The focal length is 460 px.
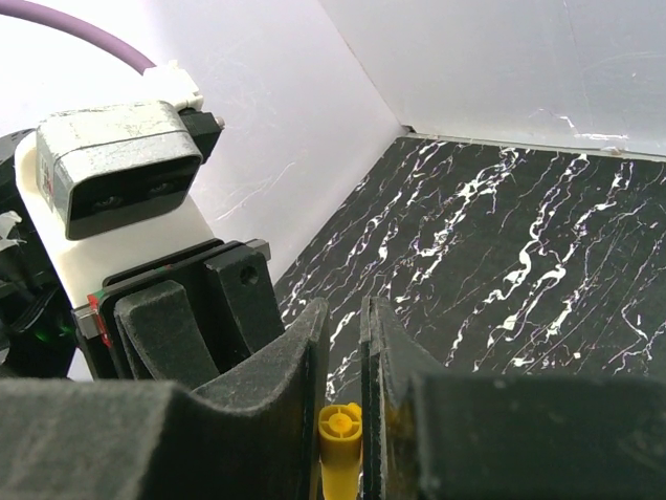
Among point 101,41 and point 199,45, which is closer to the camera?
point 101,41

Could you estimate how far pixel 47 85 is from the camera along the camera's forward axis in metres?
0.600

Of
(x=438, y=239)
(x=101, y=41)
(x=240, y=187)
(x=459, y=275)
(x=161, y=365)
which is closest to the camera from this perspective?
(x=161, y=365)

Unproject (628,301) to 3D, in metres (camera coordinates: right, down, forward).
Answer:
(0.285, 0.050, 0.412)

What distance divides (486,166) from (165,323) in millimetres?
591

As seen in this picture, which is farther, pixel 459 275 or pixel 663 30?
pixel 459 275

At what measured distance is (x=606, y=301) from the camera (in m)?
0.425

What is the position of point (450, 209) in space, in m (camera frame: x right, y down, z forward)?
(0.172, -0.059, 0.648)

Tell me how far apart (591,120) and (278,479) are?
2.031ft

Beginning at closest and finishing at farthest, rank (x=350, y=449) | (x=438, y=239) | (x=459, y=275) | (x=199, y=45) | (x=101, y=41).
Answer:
(x=350, y=449)
(x=101, y=41)
(x=459, y=275)
(x=438, y=239)
(x=199, y=45)

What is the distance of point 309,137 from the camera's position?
31.52 inches

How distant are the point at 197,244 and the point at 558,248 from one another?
43.7 cm

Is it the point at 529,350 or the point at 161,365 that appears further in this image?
the point at 529,350

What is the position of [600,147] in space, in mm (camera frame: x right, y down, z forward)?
(340, -131, 548)

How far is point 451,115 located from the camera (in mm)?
747

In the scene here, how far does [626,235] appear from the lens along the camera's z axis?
0.455 meters

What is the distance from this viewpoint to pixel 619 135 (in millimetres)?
529

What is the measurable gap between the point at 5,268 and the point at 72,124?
11.5 centimetres

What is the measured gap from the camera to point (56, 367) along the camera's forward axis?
250 millimetres

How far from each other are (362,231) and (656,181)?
0.412 metres

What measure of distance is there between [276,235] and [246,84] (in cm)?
25.3

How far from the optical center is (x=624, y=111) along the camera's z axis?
503mm

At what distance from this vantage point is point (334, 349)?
0.613 metres
